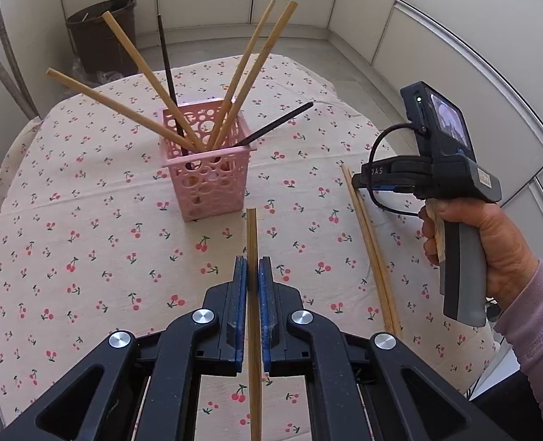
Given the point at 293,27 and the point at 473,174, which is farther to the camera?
the point at 293,27

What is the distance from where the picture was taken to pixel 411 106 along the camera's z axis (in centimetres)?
20.3

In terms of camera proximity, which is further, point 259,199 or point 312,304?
point 259,199

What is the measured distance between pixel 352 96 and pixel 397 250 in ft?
2.614

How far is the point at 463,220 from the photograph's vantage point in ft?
0.561

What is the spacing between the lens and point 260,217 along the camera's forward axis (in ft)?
0.964

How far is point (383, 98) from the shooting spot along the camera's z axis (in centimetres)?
94.2

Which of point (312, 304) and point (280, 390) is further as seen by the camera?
point (312, 304)

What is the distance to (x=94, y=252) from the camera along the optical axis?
240 mm

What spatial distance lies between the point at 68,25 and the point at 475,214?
104.6 cm

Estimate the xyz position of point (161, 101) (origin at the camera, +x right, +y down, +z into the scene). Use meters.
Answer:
(-0.168, -0.182, 0.355)

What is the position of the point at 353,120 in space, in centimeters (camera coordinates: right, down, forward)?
(14.0, -16.5, 40.9)

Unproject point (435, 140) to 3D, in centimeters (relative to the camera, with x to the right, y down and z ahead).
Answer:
(13.6, -6.2, 18.2)

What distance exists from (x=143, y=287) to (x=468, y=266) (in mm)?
292

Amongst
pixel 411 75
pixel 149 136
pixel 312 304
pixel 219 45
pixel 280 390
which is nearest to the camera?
pixel 280 390

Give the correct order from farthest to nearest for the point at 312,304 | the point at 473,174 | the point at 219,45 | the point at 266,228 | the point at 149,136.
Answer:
the point at 219,45 > the point at 149,136 > the point at 266,228 > the point at 312,304 > the point at 473,174

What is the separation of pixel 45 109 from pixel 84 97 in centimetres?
43.7

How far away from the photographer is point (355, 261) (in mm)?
285

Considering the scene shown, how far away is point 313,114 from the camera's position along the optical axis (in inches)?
15.02

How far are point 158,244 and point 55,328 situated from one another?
15.3 cm

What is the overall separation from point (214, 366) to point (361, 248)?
0.256 m

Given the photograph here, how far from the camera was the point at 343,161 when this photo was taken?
1.168 feet

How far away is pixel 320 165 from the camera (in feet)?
1.128
